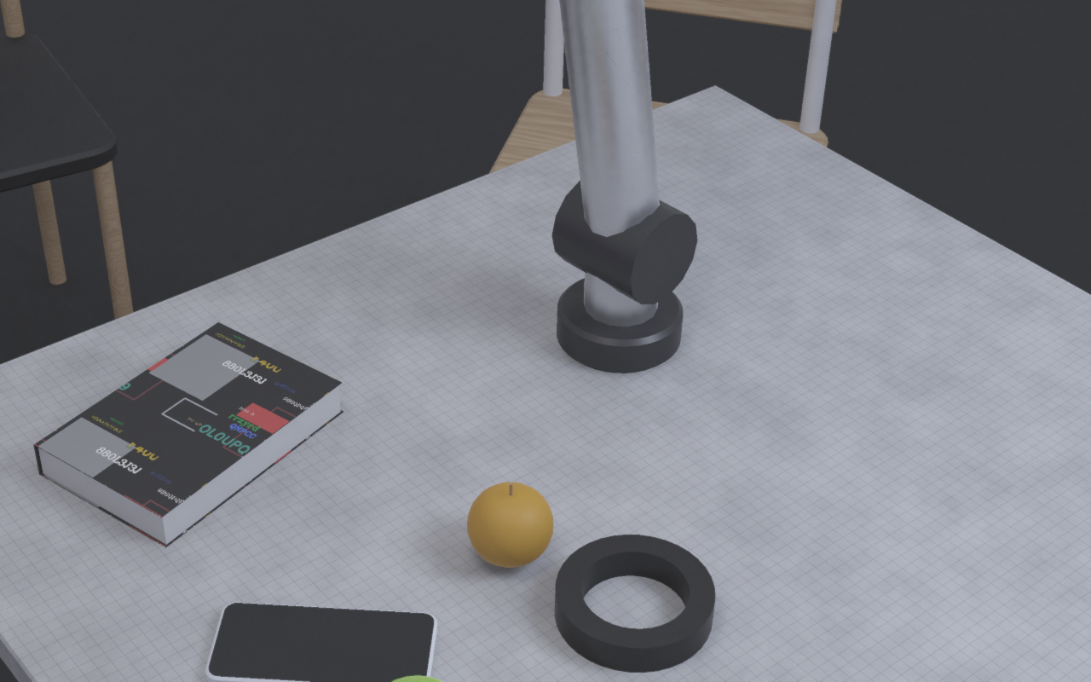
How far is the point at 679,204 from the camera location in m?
1.676

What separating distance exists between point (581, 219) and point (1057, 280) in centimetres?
47.1

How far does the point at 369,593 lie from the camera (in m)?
1.244

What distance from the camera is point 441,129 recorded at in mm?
3395

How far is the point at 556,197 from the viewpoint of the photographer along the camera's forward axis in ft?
5.514

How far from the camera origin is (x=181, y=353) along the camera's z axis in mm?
1415

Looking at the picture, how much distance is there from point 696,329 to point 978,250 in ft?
0.999

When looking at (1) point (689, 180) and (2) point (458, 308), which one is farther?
(1) point (689, 180)

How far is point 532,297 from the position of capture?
5.065ft

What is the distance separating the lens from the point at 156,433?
1333 mm

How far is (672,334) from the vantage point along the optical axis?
4.781 feet

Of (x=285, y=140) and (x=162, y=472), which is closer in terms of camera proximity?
(x=162, y=472)

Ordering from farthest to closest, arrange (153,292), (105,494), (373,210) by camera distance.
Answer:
1. (373,210)
2. (153,292)
3. (105,494)

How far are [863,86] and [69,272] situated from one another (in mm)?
1640

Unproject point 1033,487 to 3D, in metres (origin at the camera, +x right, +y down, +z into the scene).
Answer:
(0.380, 0.114, 1.355)

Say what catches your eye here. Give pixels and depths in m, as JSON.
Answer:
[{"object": "phone", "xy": [320, 644], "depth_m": 1.192}]

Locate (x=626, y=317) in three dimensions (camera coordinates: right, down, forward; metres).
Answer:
(0.067, -0.019, 1.447)

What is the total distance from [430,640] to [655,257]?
0.381 m
